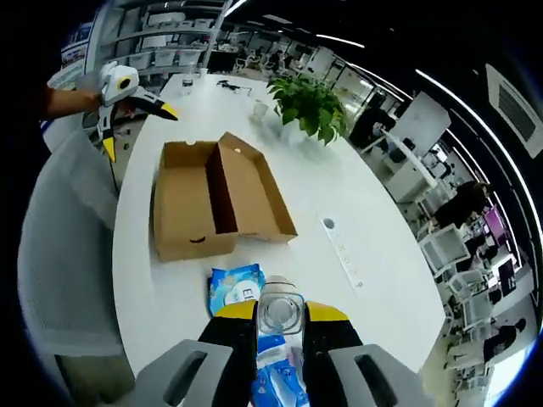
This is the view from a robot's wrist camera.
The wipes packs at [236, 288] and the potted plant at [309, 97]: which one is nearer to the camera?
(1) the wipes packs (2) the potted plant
1
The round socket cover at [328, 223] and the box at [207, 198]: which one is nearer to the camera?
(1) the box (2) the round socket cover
1
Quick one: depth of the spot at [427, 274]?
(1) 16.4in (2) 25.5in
2
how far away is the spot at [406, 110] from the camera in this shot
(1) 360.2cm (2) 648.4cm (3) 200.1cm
1
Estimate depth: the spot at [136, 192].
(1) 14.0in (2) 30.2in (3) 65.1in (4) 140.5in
1
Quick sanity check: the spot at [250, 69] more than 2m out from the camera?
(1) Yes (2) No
1
